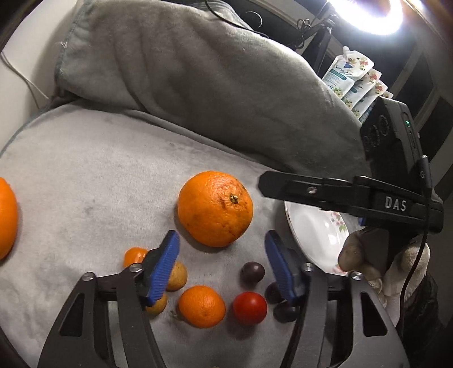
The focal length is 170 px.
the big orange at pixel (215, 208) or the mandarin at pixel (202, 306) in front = mandarin
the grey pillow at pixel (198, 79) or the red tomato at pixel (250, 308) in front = red tomato
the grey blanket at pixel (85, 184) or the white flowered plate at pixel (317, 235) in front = grey blanket
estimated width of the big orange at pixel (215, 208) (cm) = 6.6
